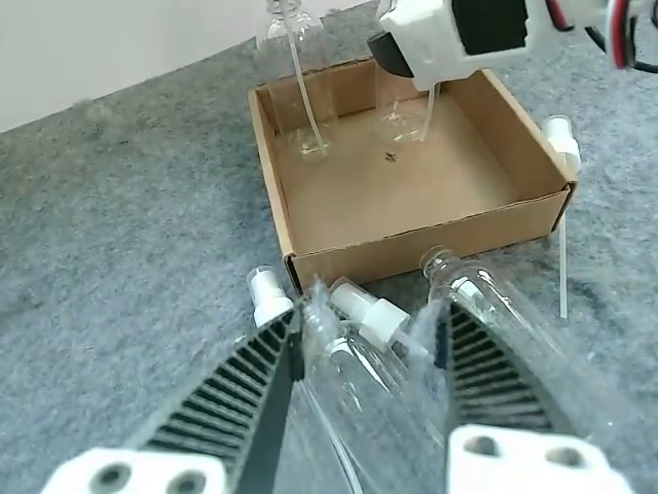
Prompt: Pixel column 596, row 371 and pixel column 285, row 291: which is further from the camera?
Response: Pixel column 285, row 291.

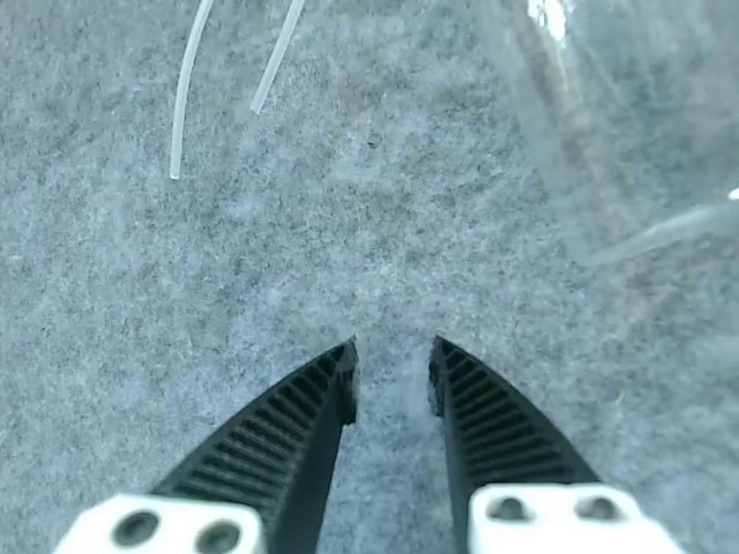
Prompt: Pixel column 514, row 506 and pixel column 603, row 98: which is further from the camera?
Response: Pixel column 603, row 98.

